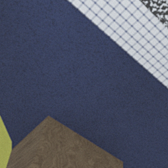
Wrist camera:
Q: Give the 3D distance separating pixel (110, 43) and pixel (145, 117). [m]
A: 0.51m
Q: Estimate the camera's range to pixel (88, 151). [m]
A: 1.63m
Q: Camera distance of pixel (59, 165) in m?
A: 1.44m
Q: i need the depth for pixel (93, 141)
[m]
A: 1.70m
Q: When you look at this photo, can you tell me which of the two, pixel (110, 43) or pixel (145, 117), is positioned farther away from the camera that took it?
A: pixel (145, 117)
